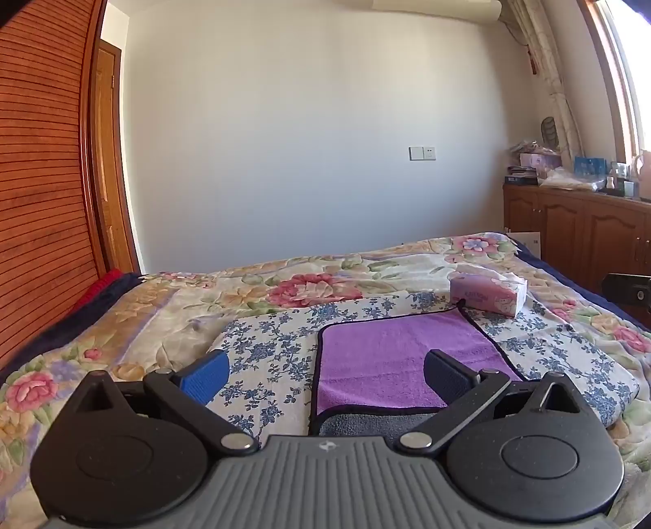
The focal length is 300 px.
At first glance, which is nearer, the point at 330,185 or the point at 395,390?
the point at 395,390

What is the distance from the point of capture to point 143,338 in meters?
0.597

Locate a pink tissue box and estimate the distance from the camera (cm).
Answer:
[488, 291], 54.3 cm

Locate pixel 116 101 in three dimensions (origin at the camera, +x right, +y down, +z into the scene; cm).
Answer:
(-142.0, -120.7, 137.9)

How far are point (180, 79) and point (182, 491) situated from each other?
2157mm

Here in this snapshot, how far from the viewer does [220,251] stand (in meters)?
1.832

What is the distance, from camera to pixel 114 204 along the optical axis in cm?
151.7

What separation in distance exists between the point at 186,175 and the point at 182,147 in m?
0.191

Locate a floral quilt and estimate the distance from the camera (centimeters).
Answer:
[171, 297], 82.2 centimeters

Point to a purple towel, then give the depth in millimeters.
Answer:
[391,358], 447 millimeters

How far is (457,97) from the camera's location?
156.4cm

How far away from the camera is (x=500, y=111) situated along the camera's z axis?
5.176 ft

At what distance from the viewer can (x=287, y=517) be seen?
0.117 feet

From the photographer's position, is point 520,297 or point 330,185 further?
point 330,185

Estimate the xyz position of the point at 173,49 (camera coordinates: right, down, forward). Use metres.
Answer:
(-1.040, -1.554, 1.370)

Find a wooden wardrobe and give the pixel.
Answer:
[41, 183]

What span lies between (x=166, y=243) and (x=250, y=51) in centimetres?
136.9

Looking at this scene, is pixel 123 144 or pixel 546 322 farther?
pixel 123 144

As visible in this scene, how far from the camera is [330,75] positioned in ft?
4.987

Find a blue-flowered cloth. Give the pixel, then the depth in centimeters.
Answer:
[269,350], 51.9 centimeters

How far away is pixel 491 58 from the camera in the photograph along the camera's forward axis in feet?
4.752

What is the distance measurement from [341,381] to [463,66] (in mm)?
2098
